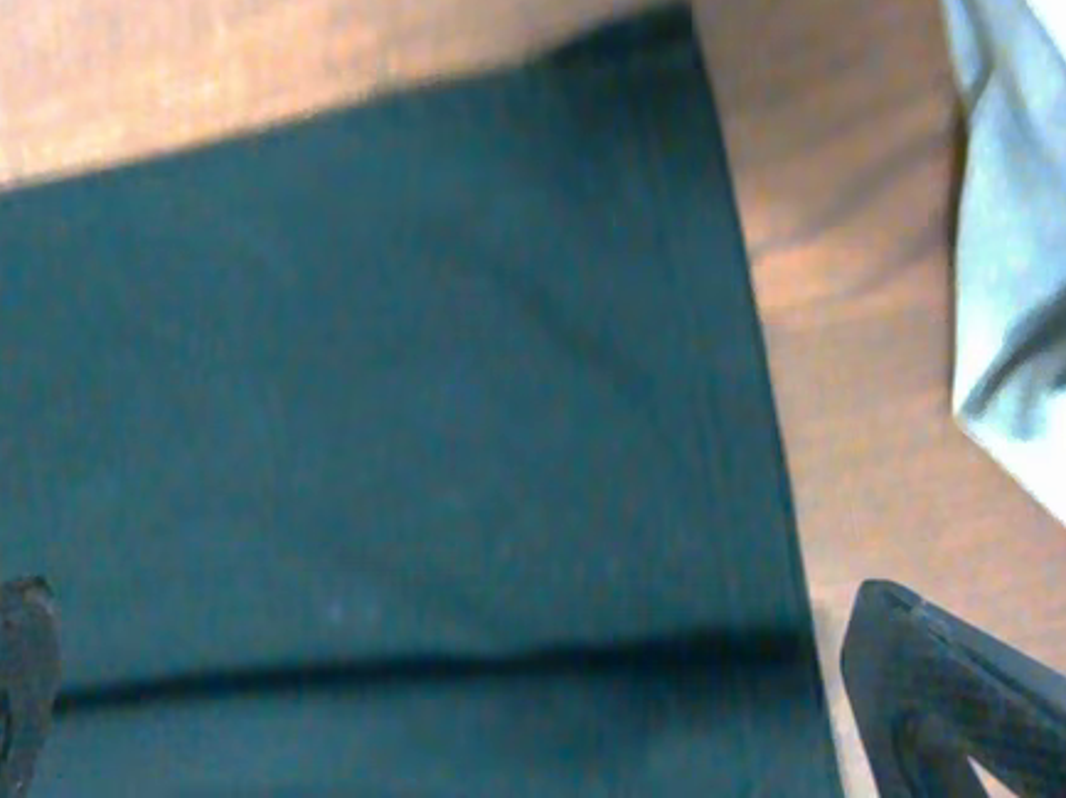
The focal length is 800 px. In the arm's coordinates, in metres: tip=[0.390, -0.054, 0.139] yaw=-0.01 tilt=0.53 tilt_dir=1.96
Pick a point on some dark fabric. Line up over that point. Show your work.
Dark fabric: at (311, 380)
Spot straight below the gripper: (559, 493)
Gap right in the image ≈ -0.080 m
Gap up in the image ≈ 0.034 m
Image right, in the arm's axes = (cos(yaw), sin(yaw)) = (cos(-0.01), sin(-0.01)) = (1.000, -0.010)
Image up, in the arm's axes = (-sin(yaw), cos(yaw)) = (0.010, 1.000)
Move = gap right * image right + gap up * image up = -0.080 * (1.000, -0.010) + 0.034 * (0.010, 1.000) = (-0.080, 0.035) m
Goal = tip + move = (0.390, -0.054) + (-0.080, 0.035) = (0.310, -0.019) m
Length of the move = sqrt((-0.080)^2 + 0.035^2) = 0.087 m
Lined up to begin with (within 0.02 m)? 0.087 >= 0.02, so no
